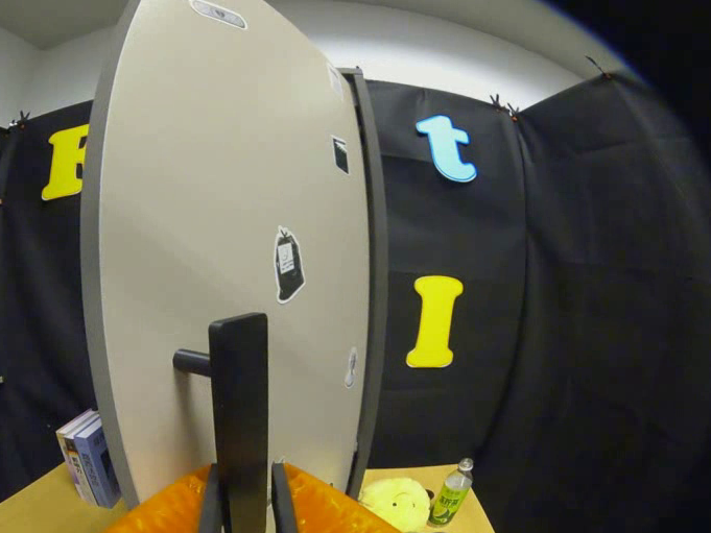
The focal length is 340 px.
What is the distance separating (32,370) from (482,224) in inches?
27.11

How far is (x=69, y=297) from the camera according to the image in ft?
1.11

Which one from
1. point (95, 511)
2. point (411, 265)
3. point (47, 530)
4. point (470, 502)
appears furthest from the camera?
point (411, 265)

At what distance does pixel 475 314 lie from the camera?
461 mm

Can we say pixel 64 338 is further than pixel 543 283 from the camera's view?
No

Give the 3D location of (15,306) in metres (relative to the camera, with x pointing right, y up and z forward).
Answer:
(-0.471, -0.041, 0.303)

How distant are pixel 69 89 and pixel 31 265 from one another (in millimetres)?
400

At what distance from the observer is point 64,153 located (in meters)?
0.37

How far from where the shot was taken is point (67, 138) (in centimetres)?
36.8

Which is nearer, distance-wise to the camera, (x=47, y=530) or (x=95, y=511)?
(x=47, y=530)

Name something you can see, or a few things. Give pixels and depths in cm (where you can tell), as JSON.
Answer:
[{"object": "yellow plush toy", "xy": [399, 506], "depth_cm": 23.9}, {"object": "black vertical bar handle", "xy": [239, 403]}, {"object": "small green-labelled bottle", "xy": [452, 492], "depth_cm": 23.3}]

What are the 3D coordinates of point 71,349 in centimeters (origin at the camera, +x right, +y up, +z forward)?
(-37.3, -11.7, 32.7)

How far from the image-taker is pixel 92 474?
0.585 feet

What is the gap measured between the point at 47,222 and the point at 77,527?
465mm

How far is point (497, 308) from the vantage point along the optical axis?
467 mm

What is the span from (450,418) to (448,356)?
0.355ft

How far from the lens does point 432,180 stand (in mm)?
458

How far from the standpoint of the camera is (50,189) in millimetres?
354
